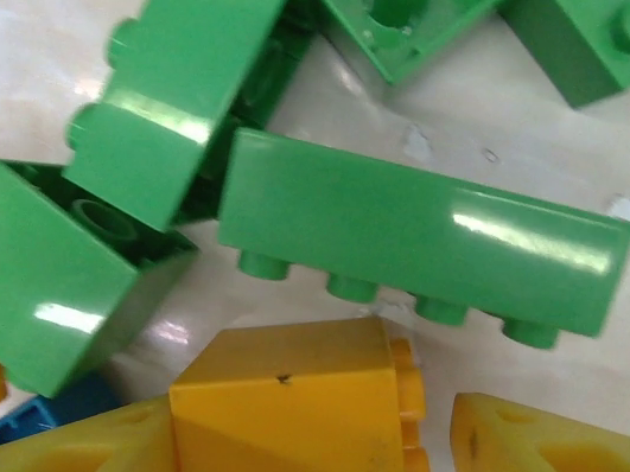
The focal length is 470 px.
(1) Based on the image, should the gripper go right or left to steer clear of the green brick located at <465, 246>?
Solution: left
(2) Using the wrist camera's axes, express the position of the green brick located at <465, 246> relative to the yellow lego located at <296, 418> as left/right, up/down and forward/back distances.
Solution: right by 1.0 inches, up by 1.1 inches and back by 0.2 inches
